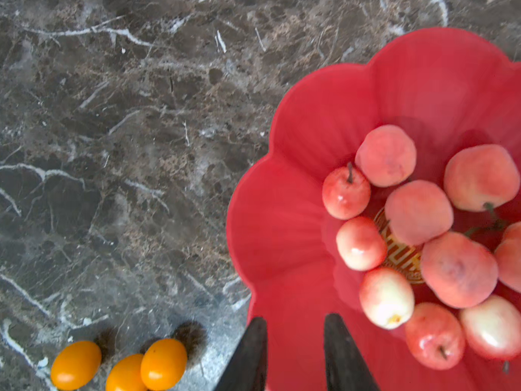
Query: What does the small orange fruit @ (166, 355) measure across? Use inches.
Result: 1.3in
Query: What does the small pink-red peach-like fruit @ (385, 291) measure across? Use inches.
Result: 1.3in
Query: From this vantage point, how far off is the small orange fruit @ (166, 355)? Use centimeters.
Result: 19.7cm
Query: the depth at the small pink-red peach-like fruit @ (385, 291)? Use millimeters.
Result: 166mm
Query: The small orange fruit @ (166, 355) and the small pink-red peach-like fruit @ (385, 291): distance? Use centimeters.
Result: 17.2cm
